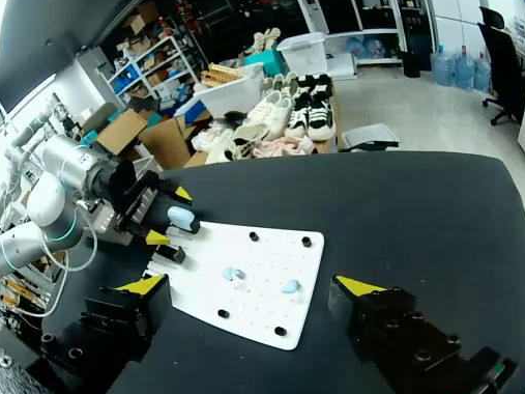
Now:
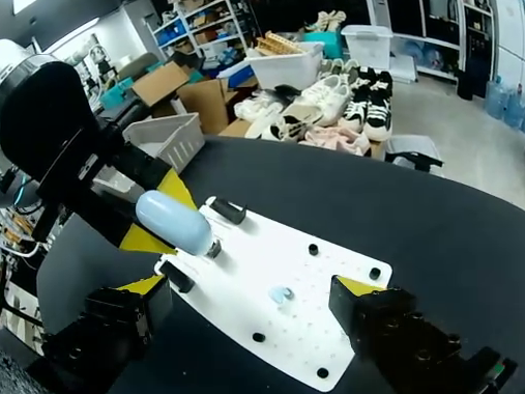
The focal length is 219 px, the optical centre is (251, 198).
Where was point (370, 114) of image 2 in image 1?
[311, 118]
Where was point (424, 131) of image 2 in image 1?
[377, 119]
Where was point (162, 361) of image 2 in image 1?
[155, 358]
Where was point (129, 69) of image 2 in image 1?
[92, 122]
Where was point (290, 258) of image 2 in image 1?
[237, 247]
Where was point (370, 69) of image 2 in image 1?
[308, 77]
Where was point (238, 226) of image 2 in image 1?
[196, 235]
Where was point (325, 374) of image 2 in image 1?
[284, 332]
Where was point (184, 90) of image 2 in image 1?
[145, 134]
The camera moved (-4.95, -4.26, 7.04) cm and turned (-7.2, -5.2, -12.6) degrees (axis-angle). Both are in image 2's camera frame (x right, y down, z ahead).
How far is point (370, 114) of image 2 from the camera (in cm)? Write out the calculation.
Match in image 1: (311, 118)
Lens distortion: too large to triangulate
Estimated depth ≈ 67.3 cm
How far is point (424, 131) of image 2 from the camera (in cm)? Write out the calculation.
Match in image 1: (377, 119)
Lens distortion: too large to triangulate
Estimated depth ≈ 132.1 cm
